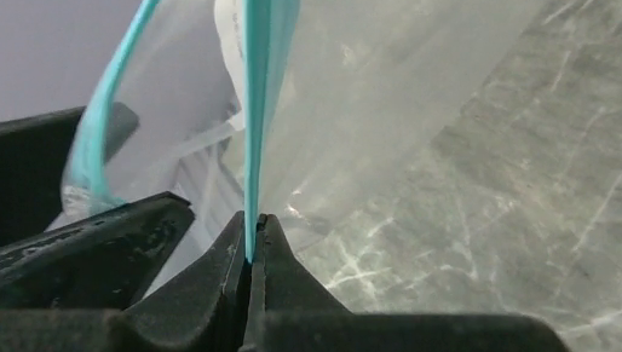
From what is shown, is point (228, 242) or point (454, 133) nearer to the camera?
point (228, 242)

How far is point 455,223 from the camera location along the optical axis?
31.4cm

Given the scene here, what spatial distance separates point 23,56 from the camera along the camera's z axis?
0.41 m

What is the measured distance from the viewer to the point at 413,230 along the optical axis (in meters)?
0.34

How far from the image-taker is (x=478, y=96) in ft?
0.98

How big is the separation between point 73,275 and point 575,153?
22.9cm

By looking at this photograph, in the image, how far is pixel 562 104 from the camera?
26.4 centimetres

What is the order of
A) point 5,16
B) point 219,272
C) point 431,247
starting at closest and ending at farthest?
point 219,272
point 431,247
point 5,16

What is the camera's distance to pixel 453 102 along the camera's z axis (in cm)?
31.0

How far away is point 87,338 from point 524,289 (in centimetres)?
28.6

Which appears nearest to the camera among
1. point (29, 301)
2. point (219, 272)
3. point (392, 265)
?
point (219, 272)

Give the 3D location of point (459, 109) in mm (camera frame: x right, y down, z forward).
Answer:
(85, -39, 308)

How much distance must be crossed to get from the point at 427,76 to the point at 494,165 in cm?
6.7

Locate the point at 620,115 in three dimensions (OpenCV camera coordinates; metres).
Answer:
(0.139, -0.027, 0.244)

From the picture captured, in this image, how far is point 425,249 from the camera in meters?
0.33

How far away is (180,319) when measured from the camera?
7.2cm

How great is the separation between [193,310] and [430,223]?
0.27m

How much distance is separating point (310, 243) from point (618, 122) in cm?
23.0

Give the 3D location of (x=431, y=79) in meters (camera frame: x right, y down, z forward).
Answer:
(0.072, -0.058, 0.319)

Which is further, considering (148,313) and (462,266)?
(462,266)

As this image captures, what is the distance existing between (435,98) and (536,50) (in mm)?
65

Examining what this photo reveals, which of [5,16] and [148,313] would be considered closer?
[148,313]

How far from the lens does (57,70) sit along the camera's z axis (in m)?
0.43
